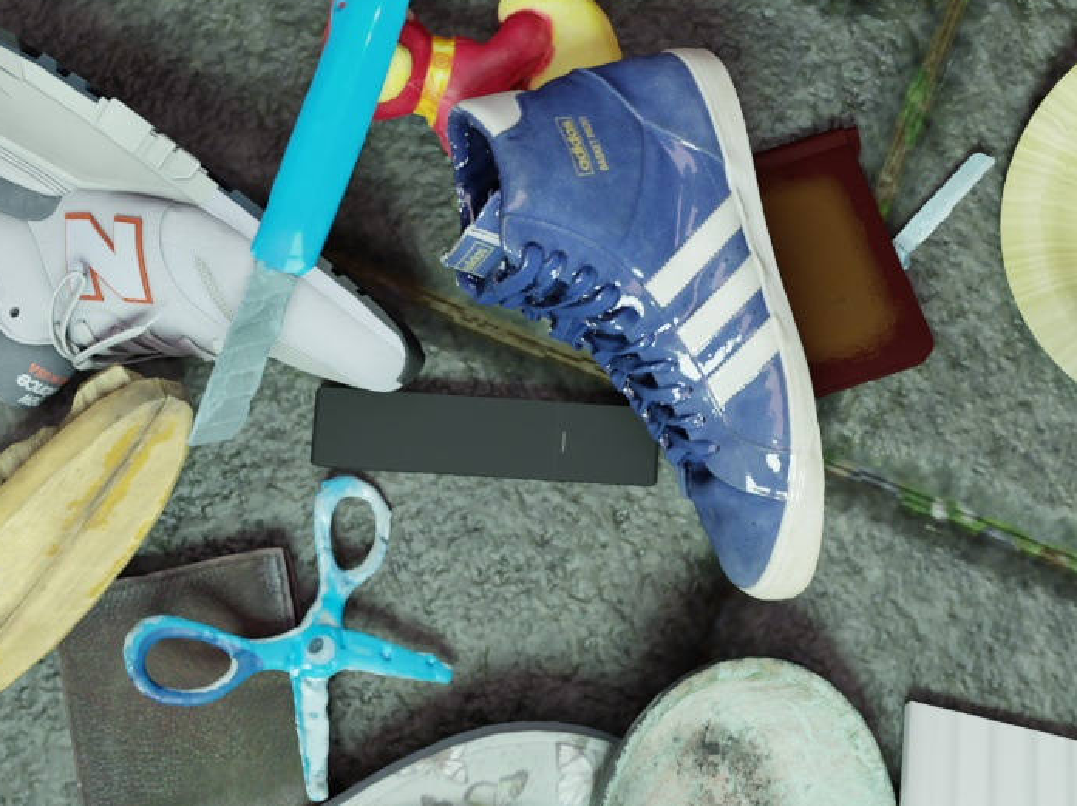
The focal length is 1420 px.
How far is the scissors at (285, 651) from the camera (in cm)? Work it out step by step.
Edge pixels: (136, 689), (386, 500)
Physical size parallel to the image plane ≈ 12.8 cm
Apparent size = √((386 − 136)² + (689 − 500)²) = 313 px
Depth = focal length × physical size ÷ apparent size = 1420 × 12.8 ÷ 313 = 58.1 cm
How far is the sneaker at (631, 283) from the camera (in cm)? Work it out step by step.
Edge pixels: (630, 57), (773, 601)
Physical size parallel to the image plane ≈ 22.5 cm
Apparent size = √((773 − 630)² + (601 − 57)²) = 562 px
Depth = focal length × physical size ÷ apparent size = 1420 × 22.5 ÷ 562 = 56.9 cm
